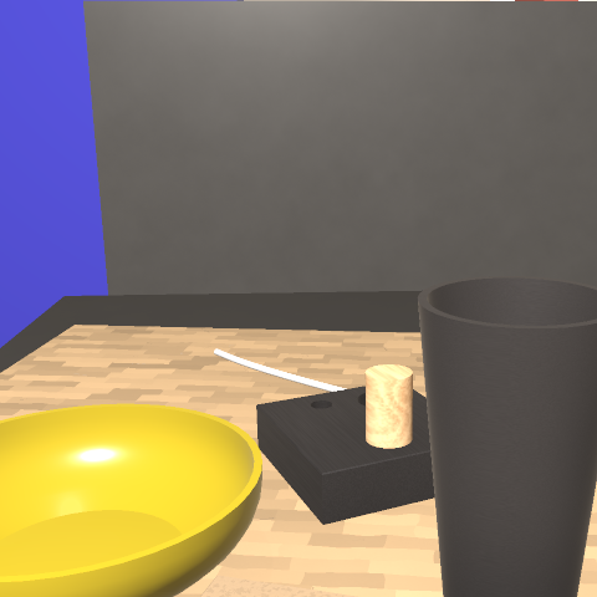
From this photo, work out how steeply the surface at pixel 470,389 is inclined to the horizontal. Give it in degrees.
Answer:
Around 85°.
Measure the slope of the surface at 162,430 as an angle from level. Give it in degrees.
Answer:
Around 77°.
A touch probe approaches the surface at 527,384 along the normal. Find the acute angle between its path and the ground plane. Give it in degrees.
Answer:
Around 5°.
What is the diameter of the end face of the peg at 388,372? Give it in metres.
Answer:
Around 0.020 m.
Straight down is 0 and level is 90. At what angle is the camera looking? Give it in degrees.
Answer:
Around 75°.
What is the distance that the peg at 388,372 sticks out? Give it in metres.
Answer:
Around 0.031 m.
